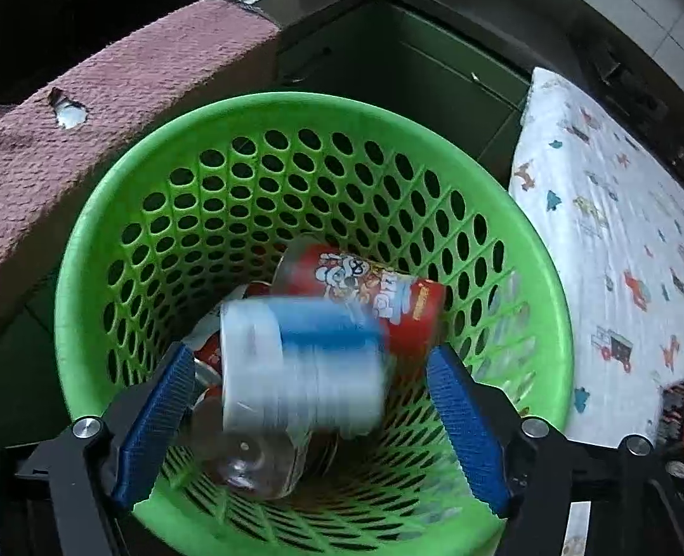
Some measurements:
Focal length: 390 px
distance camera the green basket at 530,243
approximately 233 mm
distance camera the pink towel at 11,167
approximately 165 mm
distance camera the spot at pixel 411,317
approximately 258 mm
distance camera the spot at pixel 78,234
approximately 139 mm
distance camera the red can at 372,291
approximately 267 mm
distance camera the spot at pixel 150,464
approximately 76 mm
